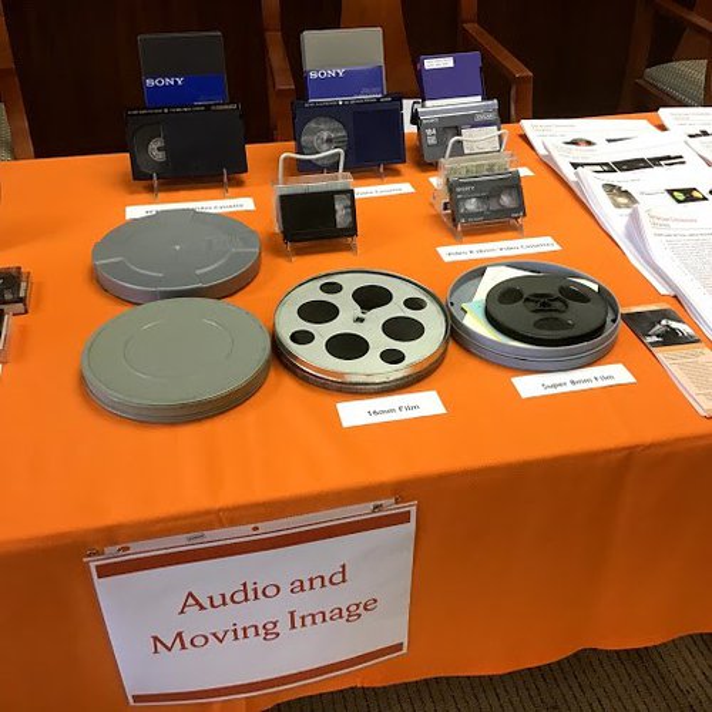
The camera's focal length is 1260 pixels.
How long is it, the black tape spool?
0.13 m
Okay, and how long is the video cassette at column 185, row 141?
0.15 m
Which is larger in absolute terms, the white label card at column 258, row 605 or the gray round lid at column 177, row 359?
The white label card
